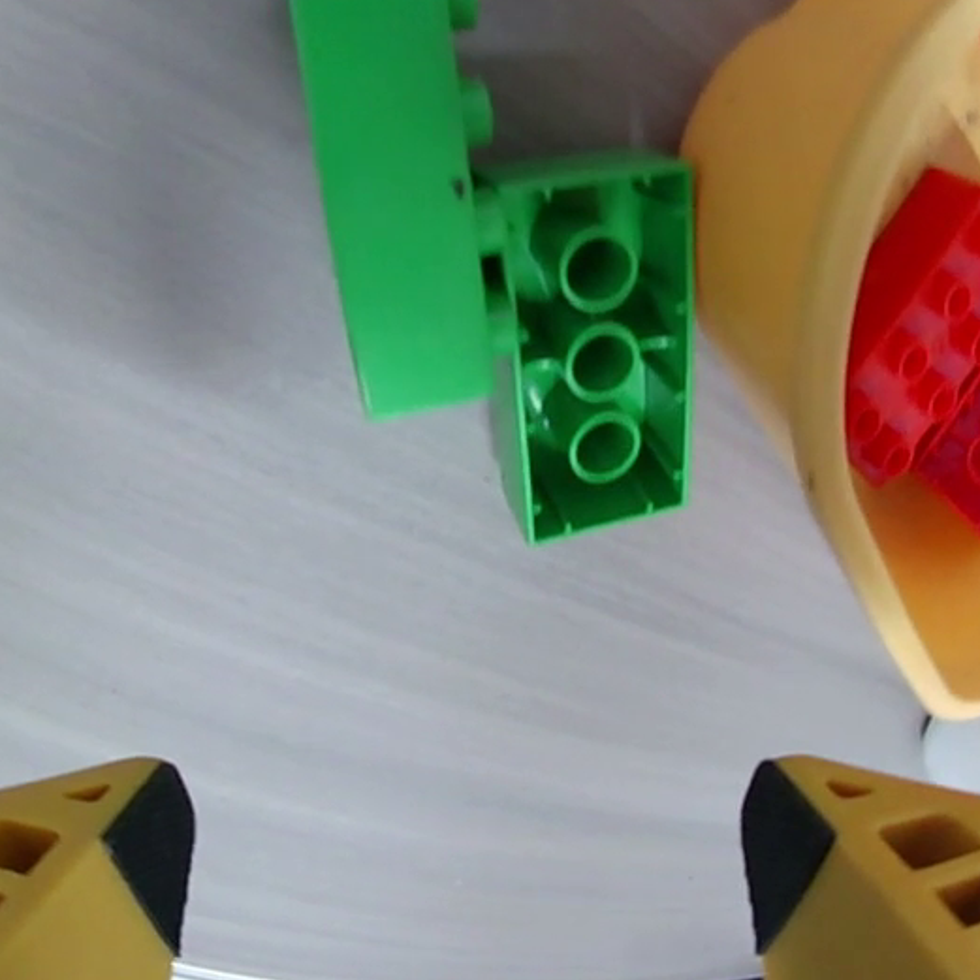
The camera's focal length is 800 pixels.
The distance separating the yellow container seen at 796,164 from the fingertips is 9 centimetres.
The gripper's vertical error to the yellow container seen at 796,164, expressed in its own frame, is 7 centimetres up.
